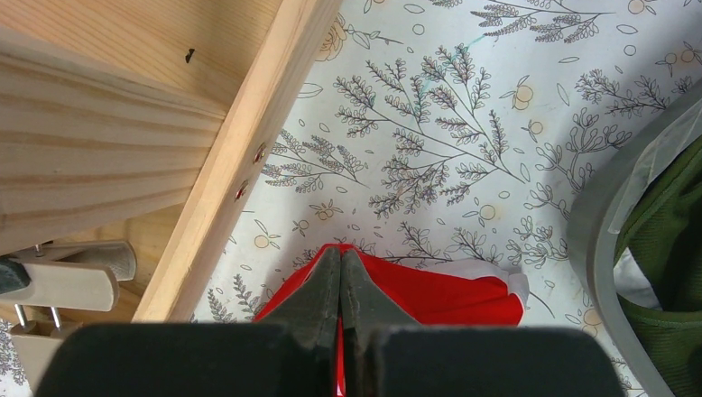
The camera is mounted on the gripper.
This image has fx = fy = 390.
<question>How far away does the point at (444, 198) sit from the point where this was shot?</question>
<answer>About 23.0 centimeters</answer>
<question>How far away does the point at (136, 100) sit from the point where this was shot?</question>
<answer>About 10.6 centimeters</answer>
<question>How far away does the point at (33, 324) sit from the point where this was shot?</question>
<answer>About 17.7 centimeters</answer>
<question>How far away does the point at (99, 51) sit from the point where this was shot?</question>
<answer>About 21.6 centimeters</answer>
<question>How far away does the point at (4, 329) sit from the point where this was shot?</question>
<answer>About 24.2 centimeters</answer>
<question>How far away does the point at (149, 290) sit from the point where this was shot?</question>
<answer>About 18.3 centimeters</answer>
